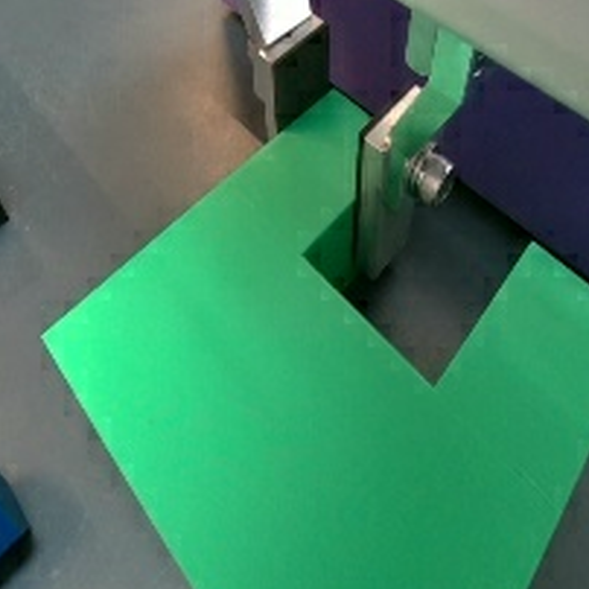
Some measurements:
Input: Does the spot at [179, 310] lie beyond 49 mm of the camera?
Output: yes
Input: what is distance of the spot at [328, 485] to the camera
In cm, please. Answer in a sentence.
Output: From the viewpoint of this photo, the spot at [328, 485] is 8.9 cm away.
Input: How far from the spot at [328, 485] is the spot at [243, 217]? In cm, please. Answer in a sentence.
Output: The segment joining the spot at [243, 217] and the spot at [328, 485] has a length of 5.9 cm.
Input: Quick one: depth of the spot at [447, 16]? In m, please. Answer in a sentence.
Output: The spot at [447, 16] appears at a camera distance of 0.070 m.
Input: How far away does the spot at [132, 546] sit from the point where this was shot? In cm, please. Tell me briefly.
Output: The spot at [132, 546] sits 11.3 cm from the camera.
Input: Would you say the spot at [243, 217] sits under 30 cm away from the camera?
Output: yes
